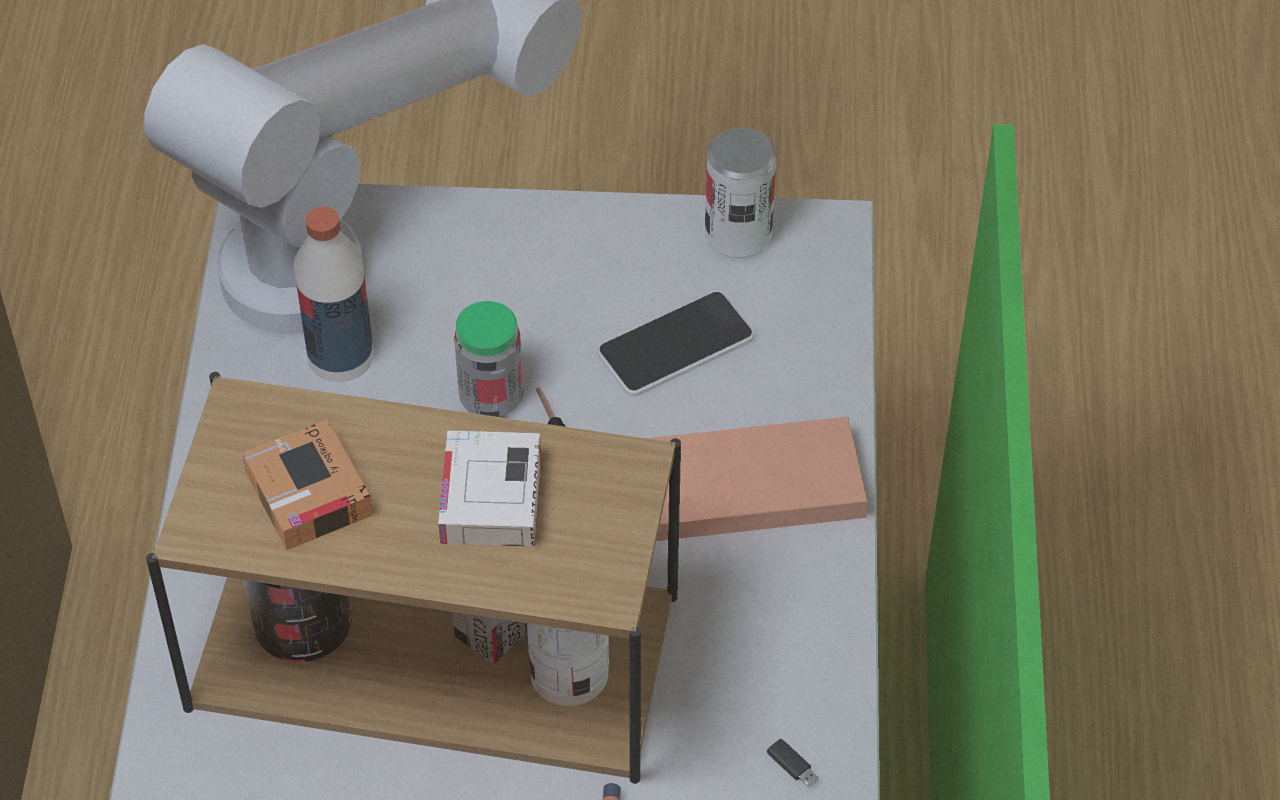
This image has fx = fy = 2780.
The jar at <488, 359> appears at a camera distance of 2.52 m.
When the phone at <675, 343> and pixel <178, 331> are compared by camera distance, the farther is pixel <178, 331>.
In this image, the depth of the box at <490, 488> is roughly 2.23 m.
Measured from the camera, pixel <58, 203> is 3.67 m away.
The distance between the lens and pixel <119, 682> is 3.22 m.
